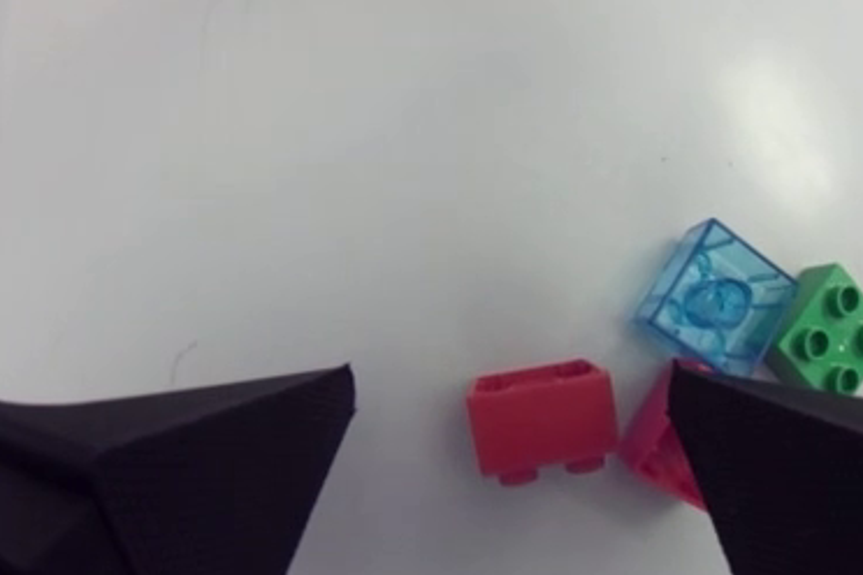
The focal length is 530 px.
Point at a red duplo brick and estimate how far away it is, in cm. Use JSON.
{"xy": [544, 423], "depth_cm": 11.0}
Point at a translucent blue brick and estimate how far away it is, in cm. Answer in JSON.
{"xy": [713, 304], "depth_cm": 12.4}
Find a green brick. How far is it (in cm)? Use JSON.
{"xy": [834, 339], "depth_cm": 12.4}
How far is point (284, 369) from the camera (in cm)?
14.0
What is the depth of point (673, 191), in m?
0.148
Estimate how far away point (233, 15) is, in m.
0.154
